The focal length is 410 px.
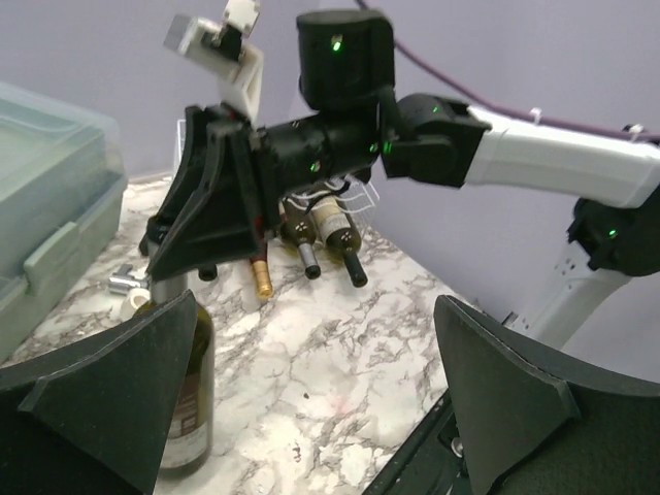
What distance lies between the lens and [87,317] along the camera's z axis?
0.56 m

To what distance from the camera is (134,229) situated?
0.73 meters

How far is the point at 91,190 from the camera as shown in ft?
1.85

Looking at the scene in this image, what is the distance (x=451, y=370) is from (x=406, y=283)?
0.74 m

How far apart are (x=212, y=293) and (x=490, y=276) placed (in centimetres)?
58.9

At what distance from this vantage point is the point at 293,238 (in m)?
0.77

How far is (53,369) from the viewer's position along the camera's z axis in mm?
80

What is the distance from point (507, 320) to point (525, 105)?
0.44 m

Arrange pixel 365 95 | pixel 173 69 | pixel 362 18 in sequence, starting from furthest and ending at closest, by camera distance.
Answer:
pixel 173 69 > pixel 365 95 > pixel 362 18

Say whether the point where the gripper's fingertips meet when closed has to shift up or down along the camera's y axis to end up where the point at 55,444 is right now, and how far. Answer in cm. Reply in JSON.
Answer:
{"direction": "down", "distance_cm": 1.7}

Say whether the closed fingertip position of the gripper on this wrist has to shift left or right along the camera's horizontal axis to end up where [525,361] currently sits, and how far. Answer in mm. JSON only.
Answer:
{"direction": "right", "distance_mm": 47}

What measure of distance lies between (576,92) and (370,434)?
2.131 ft

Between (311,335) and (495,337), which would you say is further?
(311,335)

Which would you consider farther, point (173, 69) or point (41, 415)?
point (173, 69)

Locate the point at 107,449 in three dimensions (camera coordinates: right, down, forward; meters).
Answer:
(-0.051, 0.045, 0.091)

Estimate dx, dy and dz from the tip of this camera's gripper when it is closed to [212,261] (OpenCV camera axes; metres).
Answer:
(-0.085, -0.012, 0.158)

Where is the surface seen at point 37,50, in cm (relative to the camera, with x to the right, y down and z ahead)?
(-44.0, -30.1, 59.5)

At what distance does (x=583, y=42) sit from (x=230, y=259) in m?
0.69

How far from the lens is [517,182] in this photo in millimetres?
354

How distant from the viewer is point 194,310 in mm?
149

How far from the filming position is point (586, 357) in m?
0.81

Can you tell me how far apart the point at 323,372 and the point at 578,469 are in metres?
0.58

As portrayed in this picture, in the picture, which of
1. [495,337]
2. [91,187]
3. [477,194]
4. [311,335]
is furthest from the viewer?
[477,194]

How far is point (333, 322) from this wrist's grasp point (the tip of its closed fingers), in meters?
0.57

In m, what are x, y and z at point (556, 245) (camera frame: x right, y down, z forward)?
(0.436, -0.013, 0.784)

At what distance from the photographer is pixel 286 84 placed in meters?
1.01

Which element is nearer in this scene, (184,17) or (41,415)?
(41,415)
